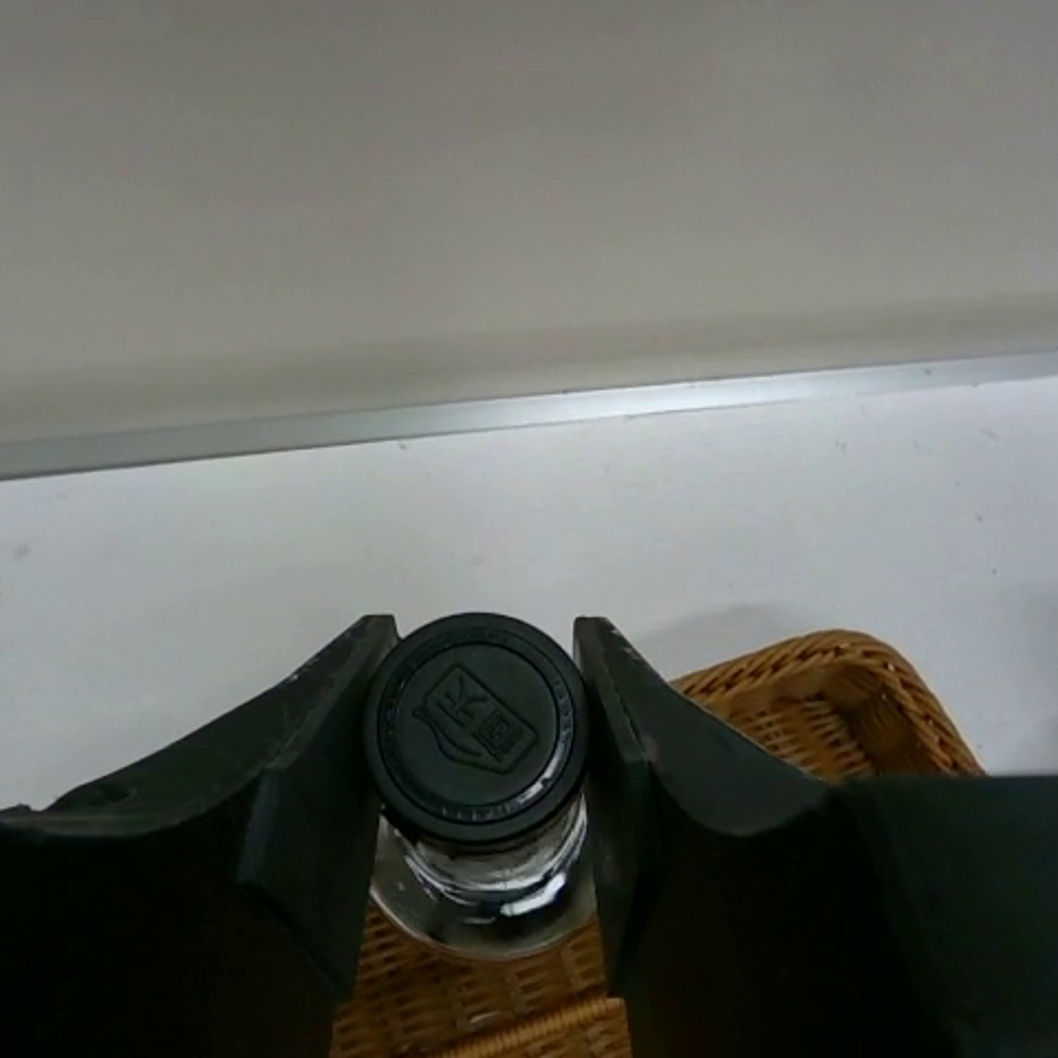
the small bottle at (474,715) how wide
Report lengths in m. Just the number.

0.025

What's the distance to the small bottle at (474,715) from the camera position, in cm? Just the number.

10.9

